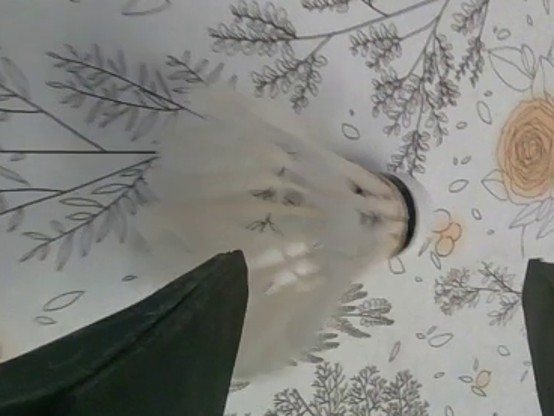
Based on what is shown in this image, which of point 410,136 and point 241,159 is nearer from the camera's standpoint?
point 241,159

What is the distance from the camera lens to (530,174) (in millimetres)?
238

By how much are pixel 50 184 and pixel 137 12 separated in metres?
0.047

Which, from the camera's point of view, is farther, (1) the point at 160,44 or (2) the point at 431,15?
(2) the point at 431,15

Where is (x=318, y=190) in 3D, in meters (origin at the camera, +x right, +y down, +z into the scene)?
(0.013, -0.005, 0.193)

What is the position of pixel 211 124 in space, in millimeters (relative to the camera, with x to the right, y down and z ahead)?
(-17, -23, 180)

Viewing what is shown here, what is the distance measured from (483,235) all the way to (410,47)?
0.077m

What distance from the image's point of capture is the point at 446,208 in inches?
8.74

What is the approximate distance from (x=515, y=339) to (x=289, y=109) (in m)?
0.139

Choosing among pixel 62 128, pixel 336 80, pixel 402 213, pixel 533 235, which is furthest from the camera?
pixel 533 235

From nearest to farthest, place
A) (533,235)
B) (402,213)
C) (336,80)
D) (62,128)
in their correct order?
(62,128), (336,80), (402,213), (533,235)

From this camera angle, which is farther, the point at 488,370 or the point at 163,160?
the point at 488,370

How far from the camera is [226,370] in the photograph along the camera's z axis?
0.139 metres

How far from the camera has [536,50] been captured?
0.748 feet

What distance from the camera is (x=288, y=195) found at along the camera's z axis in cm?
19.0

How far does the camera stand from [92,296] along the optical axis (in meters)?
0.175

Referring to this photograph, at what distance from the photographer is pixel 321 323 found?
0.682 feet

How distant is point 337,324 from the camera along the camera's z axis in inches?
8.31

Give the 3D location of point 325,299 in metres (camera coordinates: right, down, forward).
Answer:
(0.016, 0.029, 0.207)

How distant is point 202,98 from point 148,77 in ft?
0.049

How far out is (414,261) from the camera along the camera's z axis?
22.0 centimetres

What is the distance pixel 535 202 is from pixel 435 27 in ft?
0.276
